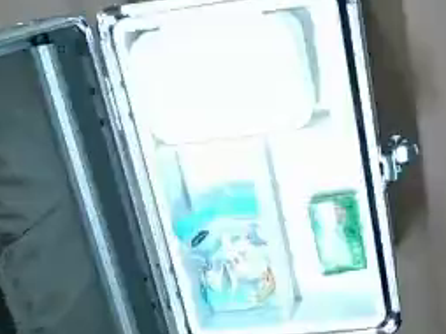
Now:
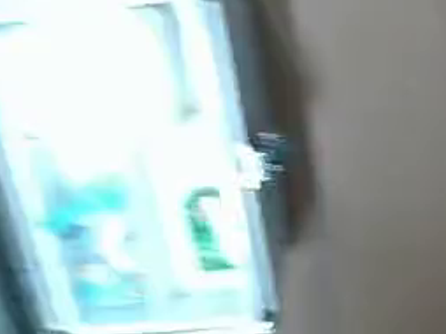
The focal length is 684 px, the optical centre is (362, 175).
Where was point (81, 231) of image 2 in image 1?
[205, 236]
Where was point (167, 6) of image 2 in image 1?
[303, 9]
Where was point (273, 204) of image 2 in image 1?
[391, 206]
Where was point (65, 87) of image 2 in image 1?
[199, 93]
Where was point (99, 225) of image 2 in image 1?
[221, 231]
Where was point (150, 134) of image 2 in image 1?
[279, 138]
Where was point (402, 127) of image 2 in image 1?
out of view
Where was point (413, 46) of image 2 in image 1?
out of view
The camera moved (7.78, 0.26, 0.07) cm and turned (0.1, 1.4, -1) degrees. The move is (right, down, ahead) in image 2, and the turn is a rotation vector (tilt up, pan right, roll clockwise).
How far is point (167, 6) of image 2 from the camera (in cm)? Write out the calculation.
In image 1: (303, 9)
Lens distortion: small
Corrected for the turn = (303, 9) rotated by (-0.1, -1.4, 1) degrees = (289, 9)
Disparity in x = 289 - 167 = 122 px
Pixels from centre = 289 - 362 = -73 px
Depth = (focal length * move right - pixels from centre * move ahead) / disparity = (684 * 7.78 - (-73) * 0.07) / 122 = (5321.52 - (-5.11)) / 122 = 5326.63 / 122 = 43.7 cm
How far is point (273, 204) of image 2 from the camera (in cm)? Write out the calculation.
In image 1: (391, 206)
Lens distortion: small
Corrected for the turn = (391, 206) rotated by (-0.1, -1.4, 1) degrees = (374, 208)
Disparity in x = 374 - 273 = 101 px
Pixels from centre = 374 - 362 = 12 px
Depth = (focal length * move right - pixels from centre * move ahead) / disparity = (684 * 7.78 - 12 * 0.07) / 101 = (5321.52 - 0.84) / 101 = 5320.68 / 101 = 52.7 cm
